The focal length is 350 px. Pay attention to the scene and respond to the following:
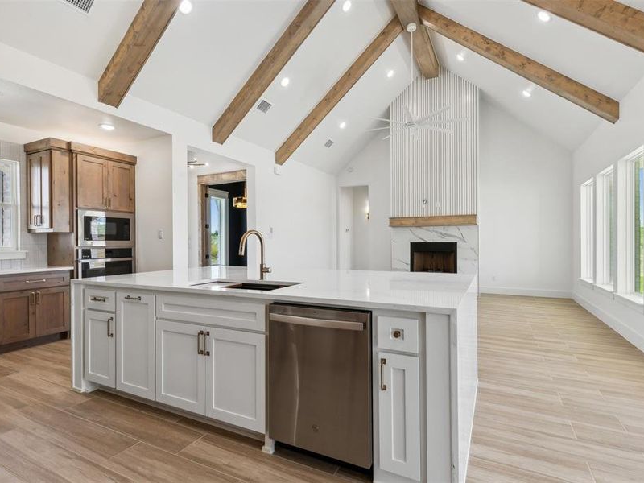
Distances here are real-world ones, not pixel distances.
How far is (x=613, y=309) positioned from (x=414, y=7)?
15.7 ft

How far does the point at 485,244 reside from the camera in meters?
7.32

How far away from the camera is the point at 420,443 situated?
4.98 feet

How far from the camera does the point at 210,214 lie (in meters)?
6.93

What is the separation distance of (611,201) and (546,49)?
7.99 ft

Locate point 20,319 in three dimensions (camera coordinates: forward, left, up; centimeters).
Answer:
(391, 334, -87)

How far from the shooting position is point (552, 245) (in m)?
6.79

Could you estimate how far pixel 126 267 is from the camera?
4798 millimetres

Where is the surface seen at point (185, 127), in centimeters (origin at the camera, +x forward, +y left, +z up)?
(462, 180, 150)

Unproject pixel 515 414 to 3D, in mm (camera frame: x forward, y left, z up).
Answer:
(2299, -1293, -1153)

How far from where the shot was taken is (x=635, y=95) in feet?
11.8

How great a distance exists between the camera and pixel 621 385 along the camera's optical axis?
274 cm

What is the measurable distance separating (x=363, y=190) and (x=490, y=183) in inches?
123

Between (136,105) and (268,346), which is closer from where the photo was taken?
(268,346)

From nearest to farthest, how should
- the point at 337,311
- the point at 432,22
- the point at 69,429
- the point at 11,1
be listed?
the point at 337,311, the point at 69,429, the point at 11,1, the point at 432,22

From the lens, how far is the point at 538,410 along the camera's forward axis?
7.71 feet

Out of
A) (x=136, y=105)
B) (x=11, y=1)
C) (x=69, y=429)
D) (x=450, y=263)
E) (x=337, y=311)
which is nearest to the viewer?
(x=337, y=311)

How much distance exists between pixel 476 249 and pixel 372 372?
5.82 m

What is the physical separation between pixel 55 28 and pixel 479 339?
5215 mm

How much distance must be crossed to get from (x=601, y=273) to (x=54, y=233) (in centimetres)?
772

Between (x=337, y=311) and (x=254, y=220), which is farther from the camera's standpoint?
(x=254, y=220)

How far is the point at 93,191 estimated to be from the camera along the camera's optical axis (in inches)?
177

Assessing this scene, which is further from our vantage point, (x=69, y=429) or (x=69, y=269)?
(x=69, y=269)
